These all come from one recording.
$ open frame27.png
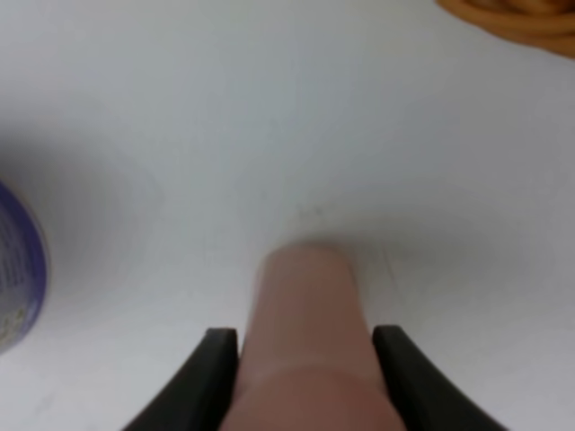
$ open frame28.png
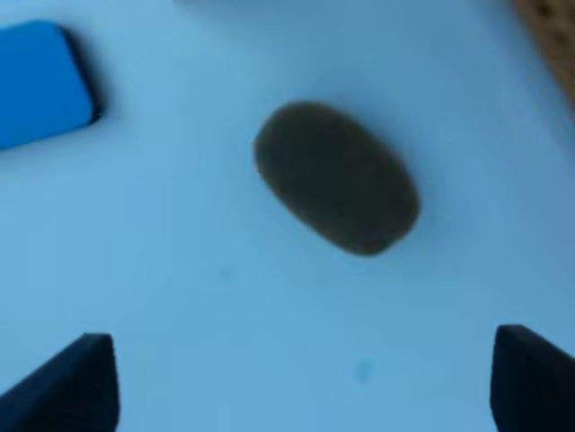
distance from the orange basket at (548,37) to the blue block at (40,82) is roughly 0.247 m
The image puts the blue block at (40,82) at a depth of 0.252 m.
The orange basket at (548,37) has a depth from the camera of 0.274 m.
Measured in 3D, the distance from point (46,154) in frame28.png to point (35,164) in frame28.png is 0.008 m.
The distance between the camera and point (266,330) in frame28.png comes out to 0.311 m.
